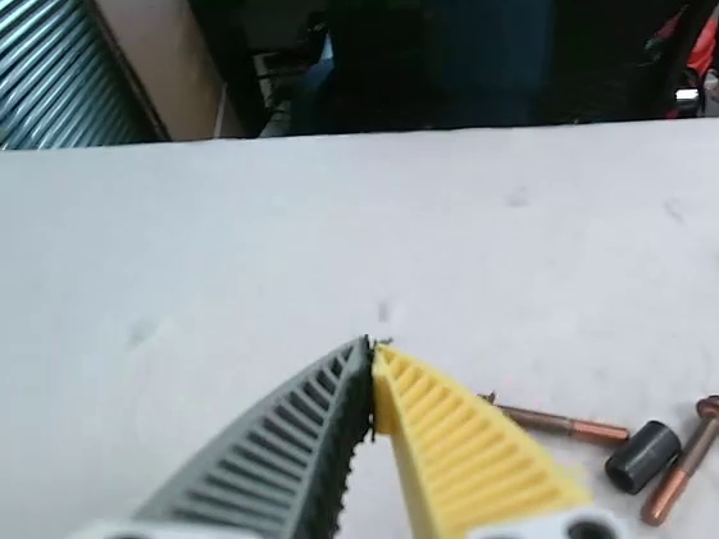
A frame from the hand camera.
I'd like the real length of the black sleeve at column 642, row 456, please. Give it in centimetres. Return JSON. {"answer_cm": 3.5}
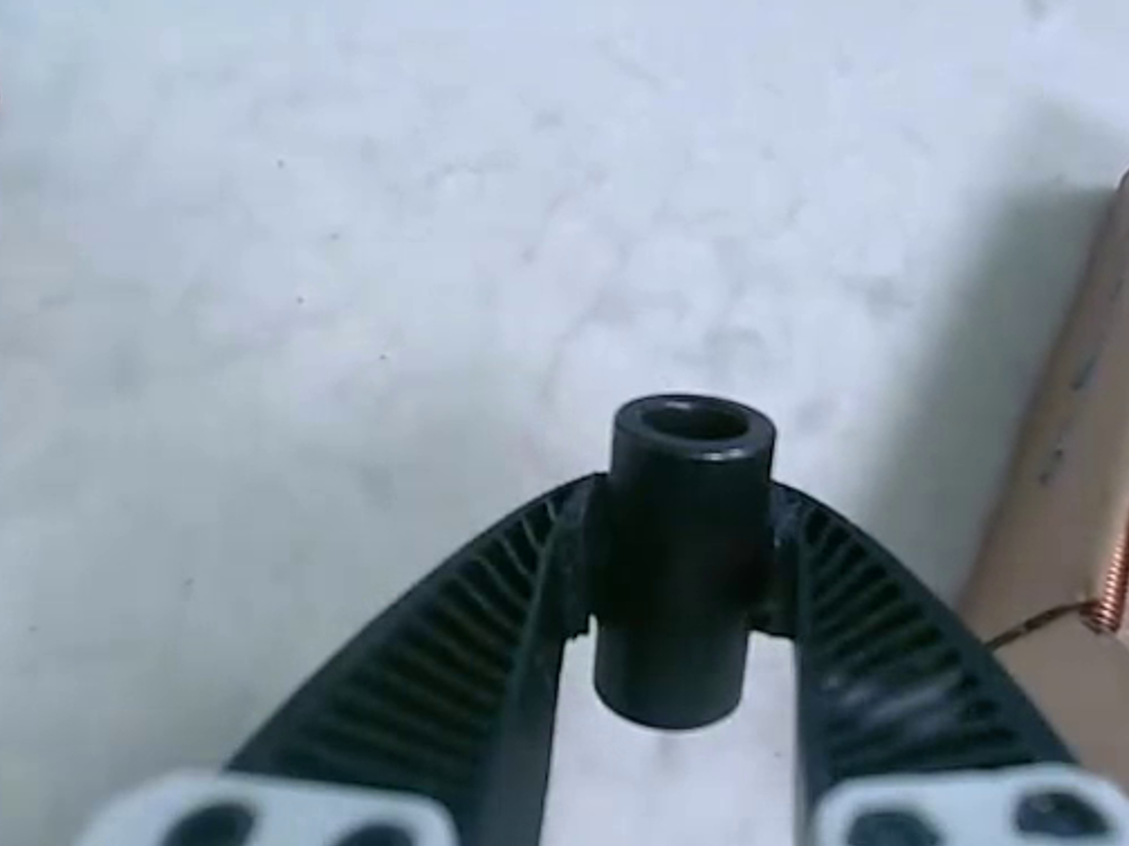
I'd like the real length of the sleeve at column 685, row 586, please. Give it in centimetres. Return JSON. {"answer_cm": 4.2}
